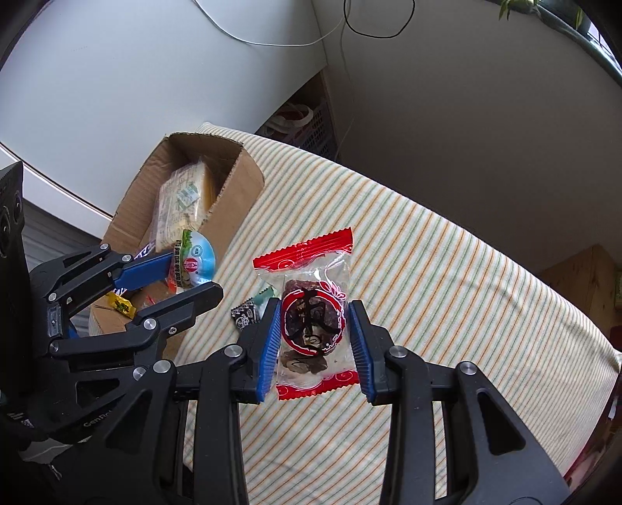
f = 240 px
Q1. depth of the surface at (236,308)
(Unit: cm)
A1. Close to 22 centimetres.

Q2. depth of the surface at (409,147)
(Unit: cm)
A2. Close to 62 centimetres.

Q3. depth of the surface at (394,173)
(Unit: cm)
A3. Close to 78 centimetres.

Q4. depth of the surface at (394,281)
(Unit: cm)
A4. Close to 20 centimetres.

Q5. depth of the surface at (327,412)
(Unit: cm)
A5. Close to 18 centimetres.

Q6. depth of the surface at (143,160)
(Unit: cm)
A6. Close to 30 centimetres.

